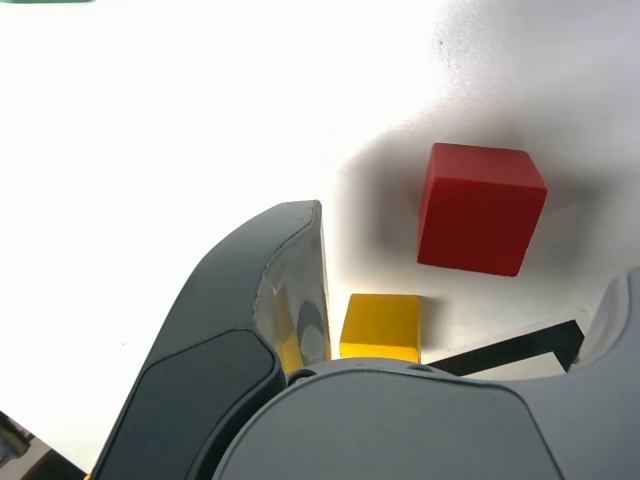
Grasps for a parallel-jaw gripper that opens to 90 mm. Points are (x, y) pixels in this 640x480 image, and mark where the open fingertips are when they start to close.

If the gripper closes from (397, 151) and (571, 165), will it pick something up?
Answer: Yes

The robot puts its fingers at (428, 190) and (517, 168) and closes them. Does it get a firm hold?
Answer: No

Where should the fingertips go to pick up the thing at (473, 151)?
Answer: [[458, 272], [474, 95]]

